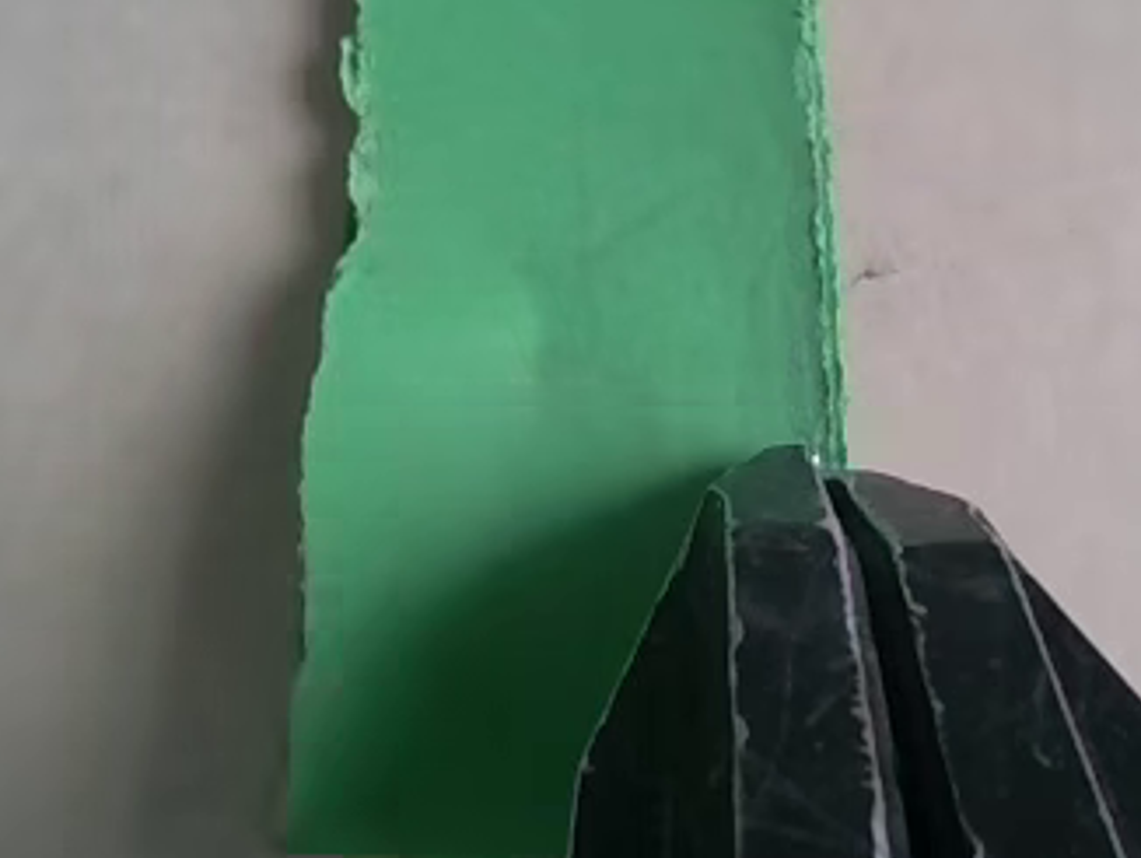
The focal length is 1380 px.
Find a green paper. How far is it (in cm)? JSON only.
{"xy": [582, 295], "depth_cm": 11.0}
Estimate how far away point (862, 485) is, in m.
0.095
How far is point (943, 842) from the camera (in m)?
0.062
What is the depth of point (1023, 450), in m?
0.113
